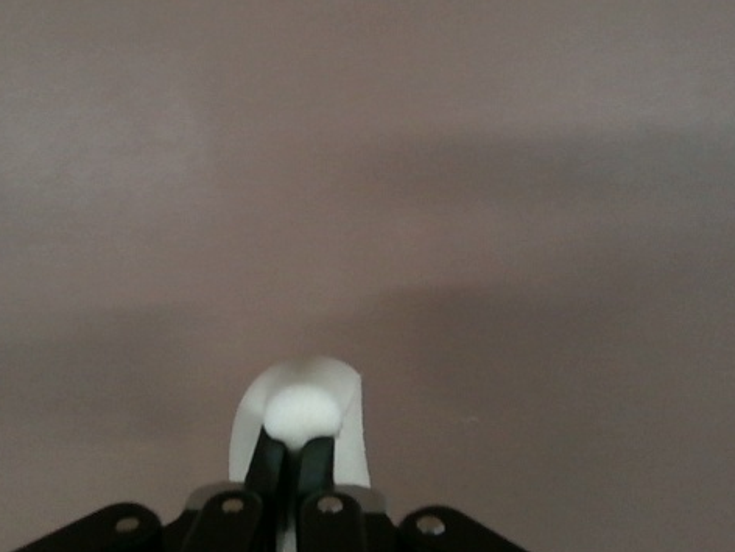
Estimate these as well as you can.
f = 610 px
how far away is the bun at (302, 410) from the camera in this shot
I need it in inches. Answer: 5.8
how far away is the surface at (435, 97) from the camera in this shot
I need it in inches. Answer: 10.9
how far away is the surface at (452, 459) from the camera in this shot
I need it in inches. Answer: 12.2
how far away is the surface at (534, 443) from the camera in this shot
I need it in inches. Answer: 12.3
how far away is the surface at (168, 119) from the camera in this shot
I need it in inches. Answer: 10.6
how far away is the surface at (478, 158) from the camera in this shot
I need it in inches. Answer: 11.2
